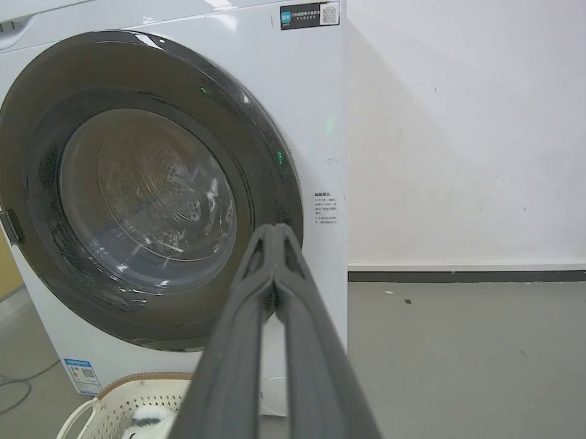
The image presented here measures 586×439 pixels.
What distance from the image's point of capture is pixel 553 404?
2.055 feet

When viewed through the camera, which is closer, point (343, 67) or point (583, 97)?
point (343, 67)

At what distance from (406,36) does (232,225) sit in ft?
2.275

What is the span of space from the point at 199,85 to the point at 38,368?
0.935m

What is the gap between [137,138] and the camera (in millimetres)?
431

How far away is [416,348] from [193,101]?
779 mm

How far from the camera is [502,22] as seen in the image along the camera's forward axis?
2.467 feet

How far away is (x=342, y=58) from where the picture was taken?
34.9 cm

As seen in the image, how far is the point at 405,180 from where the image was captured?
36.24 inches

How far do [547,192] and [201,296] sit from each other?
3.284 ft

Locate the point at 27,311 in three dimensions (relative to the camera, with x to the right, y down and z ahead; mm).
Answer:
(-981, 344, 1004)

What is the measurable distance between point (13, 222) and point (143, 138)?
0.858 ft

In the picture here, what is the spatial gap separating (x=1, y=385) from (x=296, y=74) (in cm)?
105.5

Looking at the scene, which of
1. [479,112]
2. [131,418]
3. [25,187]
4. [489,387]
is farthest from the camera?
[479,112]

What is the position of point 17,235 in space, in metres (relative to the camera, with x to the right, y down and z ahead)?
(-0.453, 0.026, 0.446)

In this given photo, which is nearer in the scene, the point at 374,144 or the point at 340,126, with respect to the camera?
the point at 340,126

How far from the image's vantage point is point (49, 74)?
0.358m

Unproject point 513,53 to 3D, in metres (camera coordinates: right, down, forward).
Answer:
(0.560, -0.423, 0.775)

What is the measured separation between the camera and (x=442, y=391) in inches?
26.46

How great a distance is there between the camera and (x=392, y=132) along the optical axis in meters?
0.870

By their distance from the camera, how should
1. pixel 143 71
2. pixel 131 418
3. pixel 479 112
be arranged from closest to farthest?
pixel 143 71 < pixel 131 418 < pixel 479 112

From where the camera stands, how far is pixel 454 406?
0.639 m

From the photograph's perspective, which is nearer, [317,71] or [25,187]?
[317,71]
